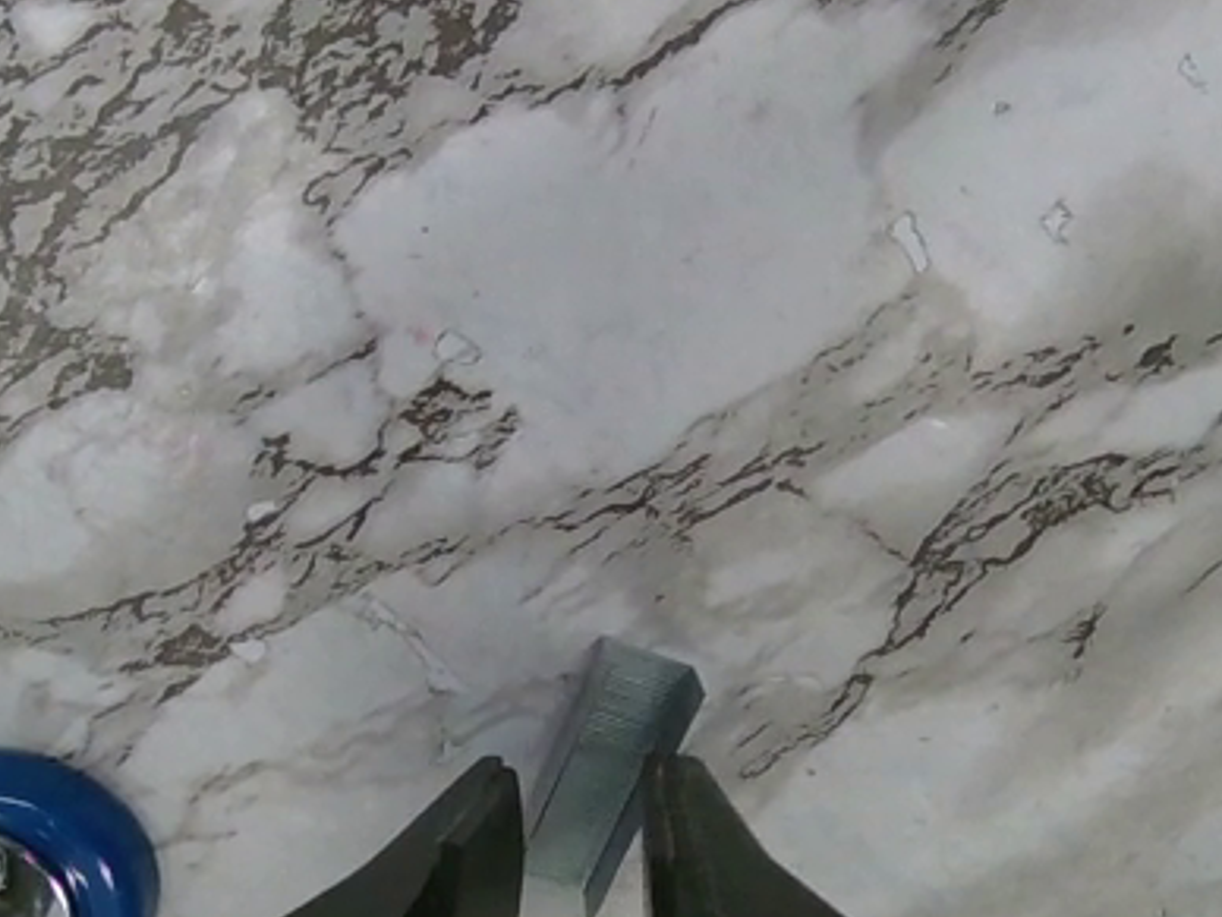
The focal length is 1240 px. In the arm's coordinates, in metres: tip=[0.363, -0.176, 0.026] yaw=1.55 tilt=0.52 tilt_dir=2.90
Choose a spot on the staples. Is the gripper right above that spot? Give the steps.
Staples: at (637, 707)
Where the gripper would land: (575, 750)
Offset right in the image ≈ 0.008 m
Offset up in the image ≈ 0.005 m
Image right, in the arm's axes = (cos(yaw), sin(yaw)) = (cos(1.55), sin(1.55)) = (0.021, 1.000)
Image up, in the arm's axes = (-sin(yaw), cos(yaw)) = (-1.000, 0.021)
Move = offset right * image right + offset up * image up = 0.008 * (0.021, 1.000) + 0.005 * (-1.000, 0.021) = (-0.005, 0.008) m
Goal = tip + move = (0.363, -0.176) + (-0.005, 0.008) = (0.358, -0.168) m
Length of the move = sqrt((-0.005)^2 + 0.008^2) = 0.009 m
Lined up (within 0.02 m)? 0.009 < 0.02, so yes
